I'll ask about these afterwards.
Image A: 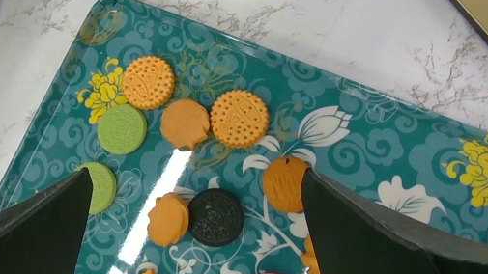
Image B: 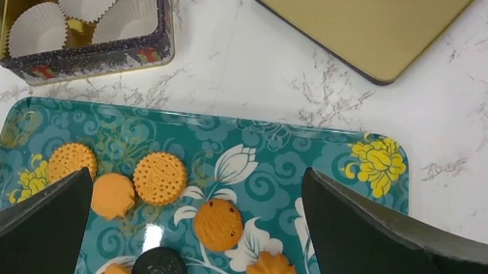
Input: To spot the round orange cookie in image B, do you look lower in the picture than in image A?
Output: Yes
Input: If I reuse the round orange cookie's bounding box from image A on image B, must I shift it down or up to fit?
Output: Down
